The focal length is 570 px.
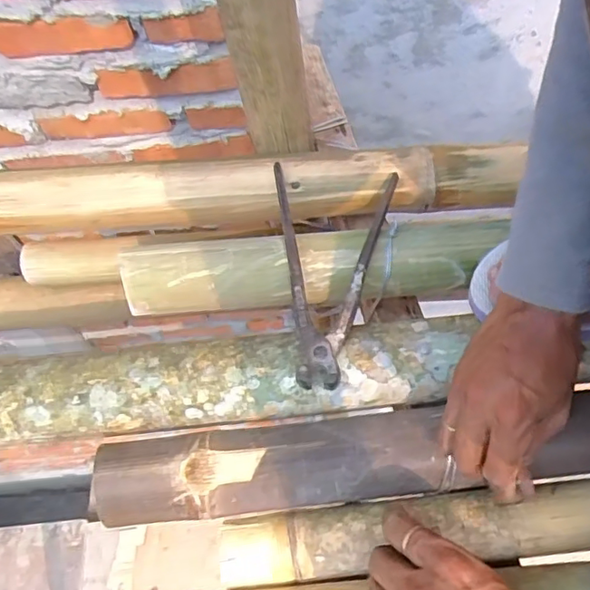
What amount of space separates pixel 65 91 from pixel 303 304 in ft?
1.96

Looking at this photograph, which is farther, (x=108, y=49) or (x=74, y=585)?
(x=74, y=585)

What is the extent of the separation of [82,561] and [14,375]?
7.761 feet

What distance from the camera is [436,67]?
32.20 inches

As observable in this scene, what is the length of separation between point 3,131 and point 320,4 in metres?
0.54

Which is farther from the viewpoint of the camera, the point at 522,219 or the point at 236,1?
the point at 236,1

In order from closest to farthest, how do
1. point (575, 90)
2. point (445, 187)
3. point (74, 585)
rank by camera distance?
point (575, 90)
point (445, 187)
point (74, 585)

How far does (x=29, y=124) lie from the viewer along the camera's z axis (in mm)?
894

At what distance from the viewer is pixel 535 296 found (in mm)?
351

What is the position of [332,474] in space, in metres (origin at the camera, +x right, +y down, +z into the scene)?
(0.027, 0.129, 0.411)

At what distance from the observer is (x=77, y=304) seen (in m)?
0.71

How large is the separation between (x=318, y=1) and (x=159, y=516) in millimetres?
629

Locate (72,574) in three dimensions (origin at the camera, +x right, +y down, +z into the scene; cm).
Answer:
(-91.2, 114.5, 243.1)

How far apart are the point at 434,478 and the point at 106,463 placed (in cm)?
23.8

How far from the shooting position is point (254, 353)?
0.45m

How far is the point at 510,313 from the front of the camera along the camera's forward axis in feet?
1.21

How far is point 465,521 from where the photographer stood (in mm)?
399

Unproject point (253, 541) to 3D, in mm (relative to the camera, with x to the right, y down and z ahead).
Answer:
(-29, 174, 410)

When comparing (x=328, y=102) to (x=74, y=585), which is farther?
(x=74, y=585)

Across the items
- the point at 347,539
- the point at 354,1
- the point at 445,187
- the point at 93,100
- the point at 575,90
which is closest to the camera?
the point at 575,90

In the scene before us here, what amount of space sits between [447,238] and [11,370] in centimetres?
37.6

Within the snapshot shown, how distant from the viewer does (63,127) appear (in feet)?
2.95

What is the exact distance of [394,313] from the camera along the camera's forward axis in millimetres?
530
